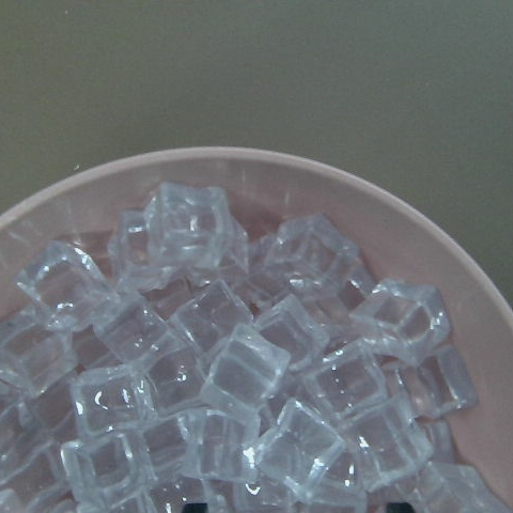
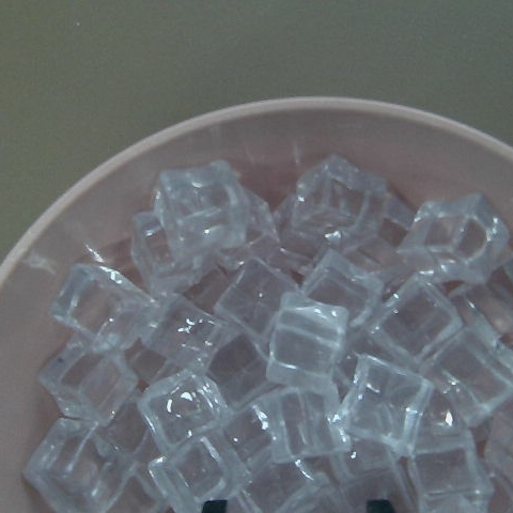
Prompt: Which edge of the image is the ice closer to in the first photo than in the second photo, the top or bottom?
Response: Bottom

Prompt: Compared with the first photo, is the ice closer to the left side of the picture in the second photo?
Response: No

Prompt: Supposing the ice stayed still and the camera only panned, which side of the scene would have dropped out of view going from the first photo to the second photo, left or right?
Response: Right

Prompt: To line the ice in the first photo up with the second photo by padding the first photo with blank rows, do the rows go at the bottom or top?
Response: Bottom

